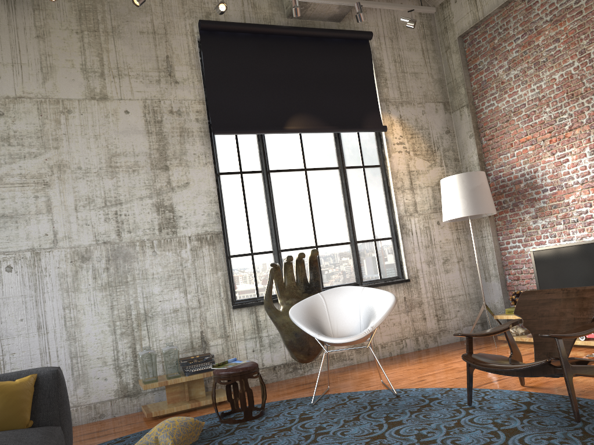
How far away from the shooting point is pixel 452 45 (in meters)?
7.60

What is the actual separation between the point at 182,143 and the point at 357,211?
250cm

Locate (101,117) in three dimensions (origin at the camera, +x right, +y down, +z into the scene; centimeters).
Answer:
(-221, -137, 581)

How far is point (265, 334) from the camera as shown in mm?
6204

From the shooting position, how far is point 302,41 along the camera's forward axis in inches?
272

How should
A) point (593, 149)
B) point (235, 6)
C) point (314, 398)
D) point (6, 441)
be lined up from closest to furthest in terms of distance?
point (6, 441) → point (314, 398) → point (593, 149) → point (235, 6)

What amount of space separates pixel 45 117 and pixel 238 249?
8.50ft

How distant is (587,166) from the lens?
594cm

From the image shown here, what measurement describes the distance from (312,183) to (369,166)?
943mm

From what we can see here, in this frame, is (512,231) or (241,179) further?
(512,231)

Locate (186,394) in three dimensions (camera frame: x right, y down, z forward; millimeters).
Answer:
(-1146, 1612, 5333)

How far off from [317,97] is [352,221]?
1733mm

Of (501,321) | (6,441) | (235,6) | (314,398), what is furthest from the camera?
(501,321)

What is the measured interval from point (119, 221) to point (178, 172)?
89 centimetres

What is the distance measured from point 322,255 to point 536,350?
126 inches

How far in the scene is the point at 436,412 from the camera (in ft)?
12.9

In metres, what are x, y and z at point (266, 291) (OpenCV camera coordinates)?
(-0.34, 0.58, 5.68)

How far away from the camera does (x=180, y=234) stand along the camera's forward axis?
5.98 metres

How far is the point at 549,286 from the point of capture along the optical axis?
616 centimetres

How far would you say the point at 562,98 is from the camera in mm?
6123

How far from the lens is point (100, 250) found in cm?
562

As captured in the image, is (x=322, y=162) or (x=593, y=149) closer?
(x=593, y=149)
